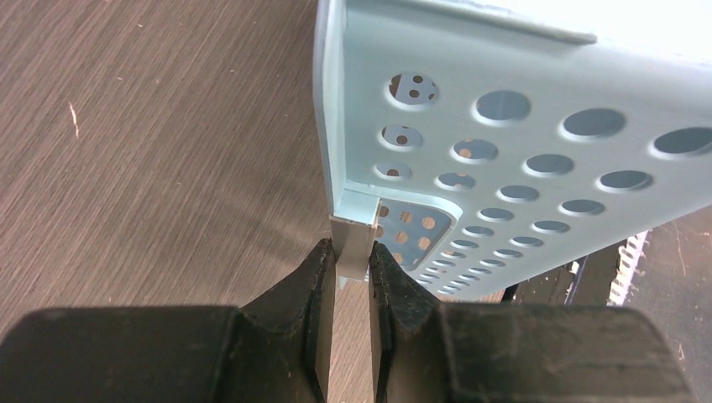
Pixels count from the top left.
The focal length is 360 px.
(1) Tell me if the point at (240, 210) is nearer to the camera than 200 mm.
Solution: No
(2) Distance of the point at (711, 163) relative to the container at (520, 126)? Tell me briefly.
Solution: Around 41 mm, point to point.
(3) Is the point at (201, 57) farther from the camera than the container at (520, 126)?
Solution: Yes
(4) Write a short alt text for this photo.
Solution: A black robot gripper pinches the edge of a pale, perforated plastic item above a brown wood-grain surface.
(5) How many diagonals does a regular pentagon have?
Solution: A regular pentagon has five diagonals.
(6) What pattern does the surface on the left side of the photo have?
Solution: It has a brown wood-grain pattern with fine streaks.
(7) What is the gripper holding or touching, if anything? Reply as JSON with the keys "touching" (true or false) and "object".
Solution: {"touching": true, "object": "pale plastic item with holes"}
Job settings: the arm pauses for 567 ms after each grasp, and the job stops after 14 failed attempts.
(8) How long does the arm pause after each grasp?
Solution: The arm pauses for 567 ms after each grasp.
